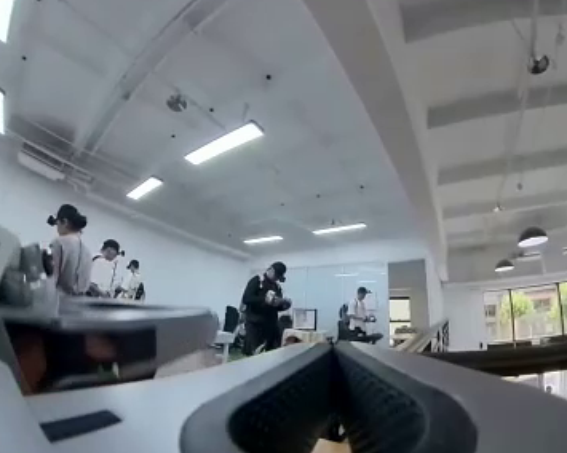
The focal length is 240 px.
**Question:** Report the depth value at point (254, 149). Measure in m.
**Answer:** 4.091 m

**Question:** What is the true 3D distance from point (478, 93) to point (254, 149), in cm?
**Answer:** 353.5 cm

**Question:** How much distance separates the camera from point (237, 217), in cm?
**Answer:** 704.7 cm

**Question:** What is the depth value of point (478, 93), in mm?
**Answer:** 2261 mm

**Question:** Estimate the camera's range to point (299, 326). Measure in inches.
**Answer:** 223.3 in

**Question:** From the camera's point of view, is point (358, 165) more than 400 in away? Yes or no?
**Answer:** No

